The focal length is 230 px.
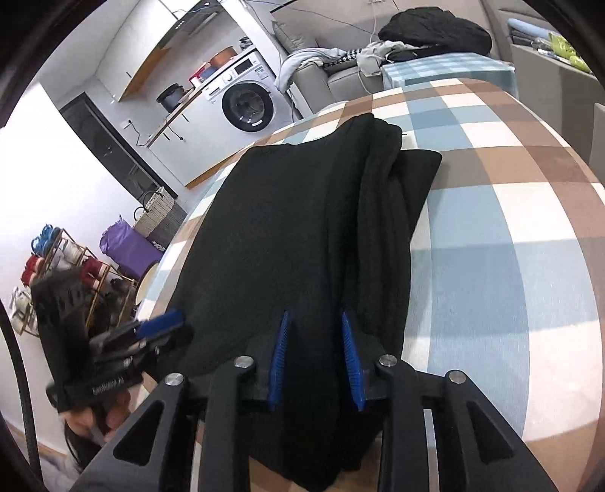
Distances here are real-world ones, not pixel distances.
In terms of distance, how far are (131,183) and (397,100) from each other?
3367mm

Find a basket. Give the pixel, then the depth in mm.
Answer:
[155, 212], 1263 mm

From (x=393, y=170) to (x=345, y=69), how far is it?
1.73 metres

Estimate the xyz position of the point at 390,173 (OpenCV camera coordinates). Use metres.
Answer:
(0.070, -0.078, 0.190)

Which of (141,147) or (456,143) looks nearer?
(456,143)

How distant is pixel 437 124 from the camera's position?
0.25 meters

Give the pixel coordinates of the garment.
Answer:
(284,227)

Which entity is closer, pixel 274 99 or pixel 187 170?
pixel 274 99

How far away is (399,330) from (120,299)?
1736mm

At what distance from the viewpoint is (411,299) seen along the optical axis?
0.15 meters

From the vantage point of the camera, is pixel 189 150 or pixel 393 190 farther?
pixel 189 150

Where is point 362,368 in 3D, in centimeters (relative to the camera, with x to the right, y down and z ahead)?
(1.8, 3.8, 7.4)

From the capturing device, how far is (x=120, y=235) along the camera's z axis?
1174 mm

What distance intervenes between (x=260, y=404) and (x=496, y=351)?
13.1cm

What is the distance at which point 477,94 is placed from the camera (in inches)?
9.67

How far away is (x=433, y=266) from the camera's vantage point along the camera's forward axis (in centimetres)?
15.3

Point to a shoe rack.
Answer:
[68, 257]

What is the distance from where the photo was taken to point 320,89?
1344mm

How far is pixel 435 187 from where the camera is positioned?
0.627ft

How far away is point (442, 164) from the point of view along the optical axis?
202 mm
